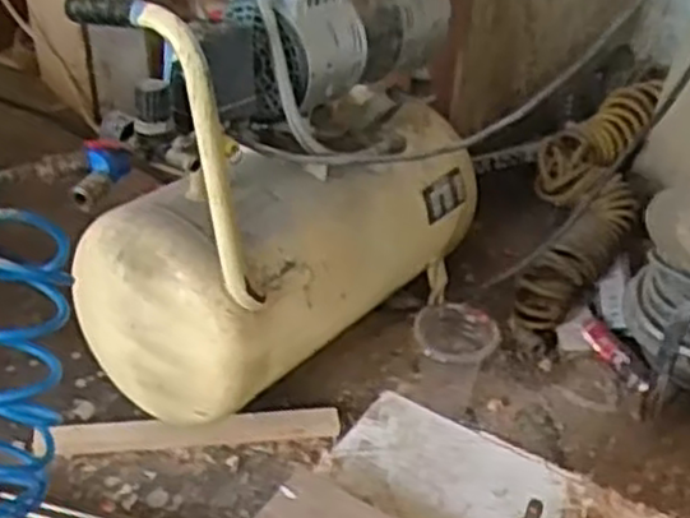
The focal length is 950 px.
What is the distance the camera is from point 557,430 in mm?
1041

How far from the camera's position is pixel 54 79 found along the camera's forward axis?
1485 millimetres

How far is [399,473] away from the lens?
2.325ft

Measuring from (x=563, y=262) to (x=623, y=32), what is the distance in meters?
0.445

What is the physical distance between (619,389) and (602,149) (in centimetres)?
30.8

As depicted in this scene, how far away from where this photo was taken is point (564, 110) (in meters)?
1.350

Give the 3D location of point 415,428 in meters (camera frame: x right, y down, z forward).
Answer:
(0.055, 0.132, 0.746)

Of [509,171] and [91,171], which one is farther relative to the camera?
[509,171]

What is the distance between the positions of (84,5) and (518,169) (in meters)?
0.712

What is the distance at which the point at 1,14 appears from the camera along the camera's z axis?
1.519 meters

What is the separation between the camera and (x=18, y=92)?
1.577 m

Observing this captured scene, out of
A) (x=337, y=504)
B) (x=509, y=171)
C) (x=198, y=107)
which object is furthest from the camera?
(x=509, y=171)

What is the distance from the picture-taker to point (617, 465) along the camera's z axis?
1013mm

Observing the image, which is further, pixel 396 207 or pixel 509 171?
pixel 509 171

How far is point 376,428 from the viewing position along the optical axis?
740 mm

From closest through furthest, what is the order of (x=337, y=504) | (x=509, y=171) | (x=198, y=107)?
1. (x=337, y=504)
2. (x=198, y=107)
3. (x=509, y=171)

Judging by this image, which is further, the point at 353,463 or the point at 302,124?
the point at 302,124

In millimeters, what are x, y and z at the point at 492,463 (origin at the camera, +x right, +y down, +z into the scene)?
(112, 156, 725)

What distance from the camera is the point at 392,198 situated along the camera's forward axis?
3.387ft

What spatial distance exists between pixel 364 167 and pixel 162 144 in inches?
10.30

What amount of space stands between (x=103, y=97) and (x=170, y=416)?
2.143 feet

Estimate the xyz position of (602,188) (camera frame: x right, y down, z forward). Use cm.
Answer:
(31.8, -8.7, 118.9)

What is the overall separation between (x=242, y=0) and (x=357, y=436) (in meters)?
0.414
